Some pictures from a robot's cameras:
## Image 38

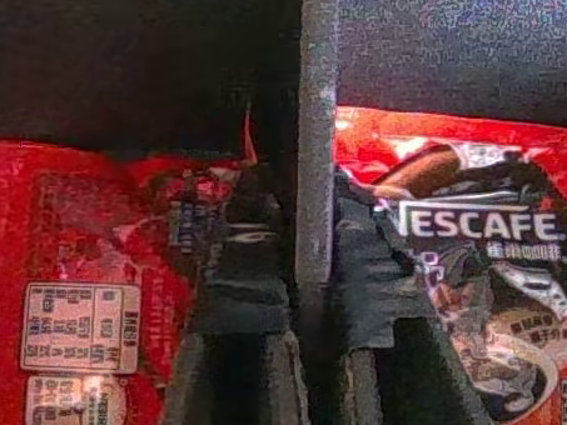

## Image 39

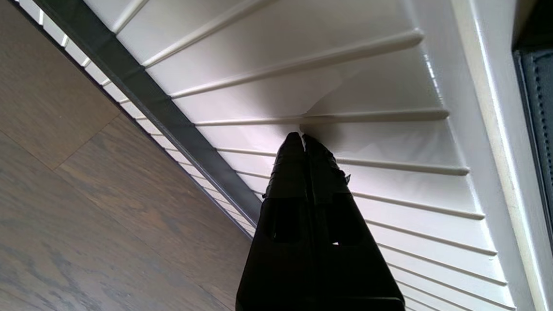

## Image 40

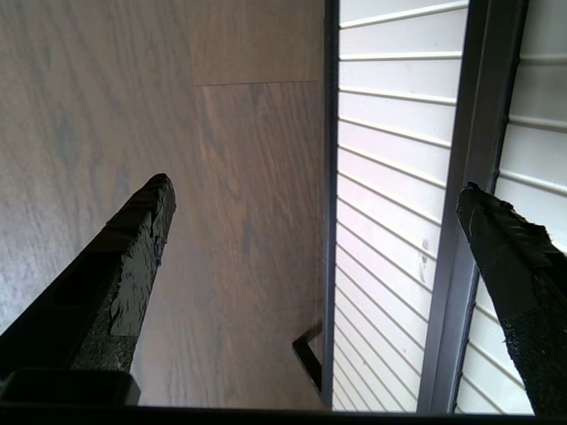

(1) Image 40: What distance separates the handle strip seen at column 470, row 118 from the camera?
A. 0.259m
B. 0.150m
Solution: B. 0.150m
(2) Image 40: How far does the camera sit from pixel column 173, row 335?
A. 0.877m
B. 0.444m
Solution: B. 0.444m
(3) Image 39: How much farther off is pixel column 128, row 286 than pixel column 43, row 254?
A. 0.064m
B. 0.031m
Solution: A. 0.064m
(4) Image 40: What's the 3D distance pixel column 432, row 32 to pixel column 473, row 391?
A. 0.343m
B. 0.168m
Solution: B. 0.168m
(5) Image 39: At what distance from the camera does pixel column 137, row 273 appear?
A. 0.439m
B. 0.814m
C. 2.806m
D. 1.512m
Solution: A. 0.439m
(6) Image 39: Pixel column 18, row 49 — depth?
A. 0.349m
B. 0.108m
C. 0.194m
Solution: A. 0.349m
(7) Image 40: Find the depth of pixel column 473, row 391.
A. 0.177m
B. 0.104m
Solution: A. 0.177m
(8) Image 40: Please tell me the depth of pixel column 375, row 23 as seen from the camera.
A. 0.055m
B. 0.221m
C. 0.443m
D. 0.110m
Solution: B. 0.221m
